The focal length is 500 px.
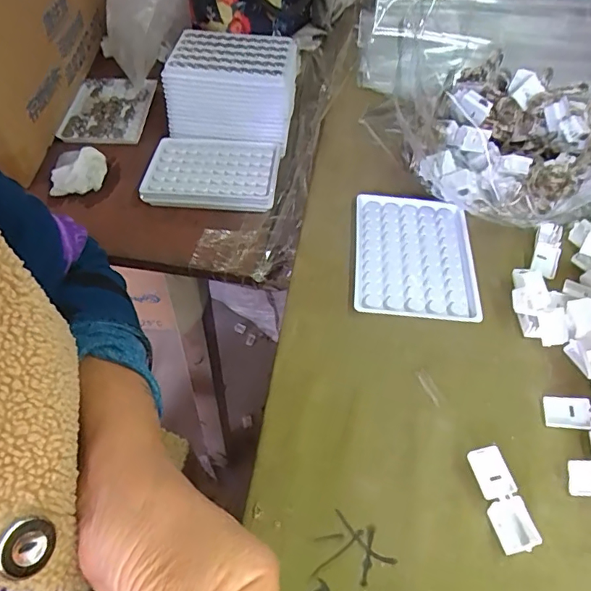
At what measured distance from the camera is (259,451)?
0.997 ft

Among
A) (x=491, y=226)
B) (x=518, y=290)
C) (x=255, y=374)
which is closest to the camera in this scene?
(x=518, y=290)

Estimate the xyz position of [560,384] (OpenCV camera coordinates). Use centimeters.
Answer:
(18.0, 6.1, 33.7)

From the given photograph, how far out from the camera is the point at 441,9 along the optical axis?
24.49 inches

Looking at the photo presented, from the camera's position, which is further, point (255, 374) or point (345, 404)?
point (255, 374)

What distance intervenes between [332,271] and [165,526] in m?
0.224

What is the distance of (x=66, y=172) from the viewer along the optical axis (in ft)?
1.617

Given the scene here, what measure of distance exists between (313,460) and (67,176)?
0.374 m

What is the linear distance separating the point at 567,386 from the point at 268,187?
12.13 inches

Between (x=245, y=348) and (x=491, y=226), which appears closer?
(x=491, y=226)

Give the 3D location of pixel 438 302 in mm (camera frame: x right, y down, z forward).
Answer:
(108, 5, 376)

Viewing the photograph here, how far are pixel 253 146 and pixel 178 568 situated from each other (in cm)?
41.8

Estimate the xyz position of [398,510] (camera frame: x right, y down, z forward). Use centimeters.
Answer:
(5.9, 12.4, 28.6)

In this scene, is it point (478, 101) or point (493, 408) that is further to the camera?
point (478, 101)

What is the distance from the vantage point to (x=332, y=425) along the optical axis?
0.315m

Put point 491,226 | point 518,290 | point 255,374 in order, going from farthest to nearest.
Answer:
point 255,374 > point 491,226 > point 518,290

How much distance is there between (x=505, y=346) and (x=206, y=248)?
0.269 metres

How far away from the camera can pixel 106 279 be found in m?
0.360

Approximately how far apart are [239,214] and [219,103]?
0.125 metres

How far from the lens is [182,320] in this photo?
0.633 metres

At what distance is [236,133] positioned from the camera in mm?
523

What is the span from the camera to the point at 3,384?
21.1cm

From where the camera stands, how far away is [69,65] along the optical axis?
570mm
